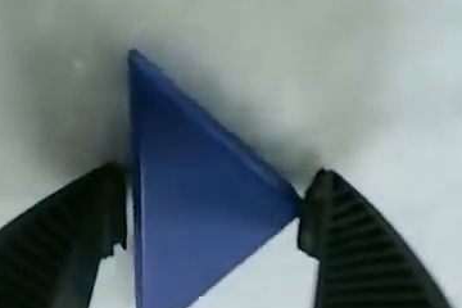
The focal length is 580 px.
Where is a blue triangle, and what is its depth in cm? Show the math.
Pixel: (209, 200)
Edges: (133, 195), (294, 190)
Size in the image = √((294 - 133)² + (195 - 190)²) = 161 px
Actual size ≈ 3.2 cm
Depth = focal length × actual size / size in the image = 580 × 3.2 / 161 = 11.5 cm
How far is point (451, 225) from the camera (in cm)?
13.2
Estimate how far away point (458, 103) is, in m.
0.118
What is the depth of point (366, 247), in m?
0.097
